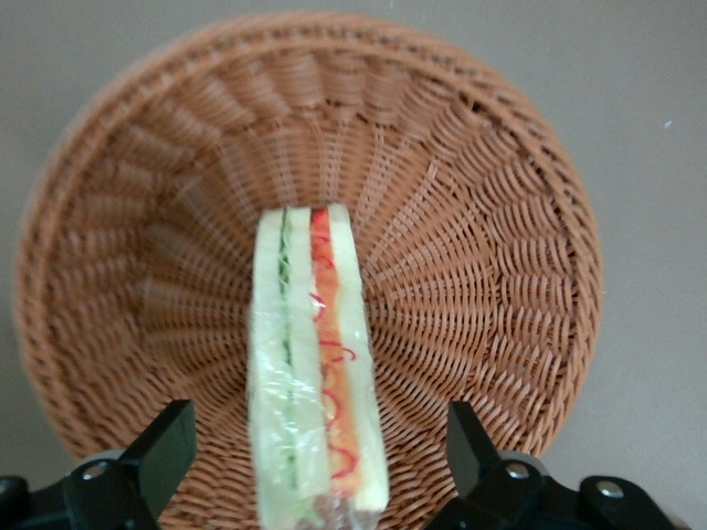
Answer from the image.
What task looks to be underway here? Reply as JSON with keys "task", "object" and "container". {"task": "picking up or placing", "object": "sandwich", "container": "wicker basket"}
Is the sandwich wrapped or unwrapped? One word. Wrapped
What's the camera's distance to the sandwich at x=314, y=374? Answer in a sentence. Its depth is about 174 mm.
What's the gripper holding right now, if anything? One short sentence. The gripper isn't holding anything; its jaws are open.
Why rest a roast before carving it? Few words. So it keeps its juices
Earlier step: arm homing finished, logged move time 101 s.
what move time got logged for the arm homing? 101 s
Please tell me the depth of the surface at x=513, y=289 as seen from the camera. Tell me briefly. Close to 257 mm.
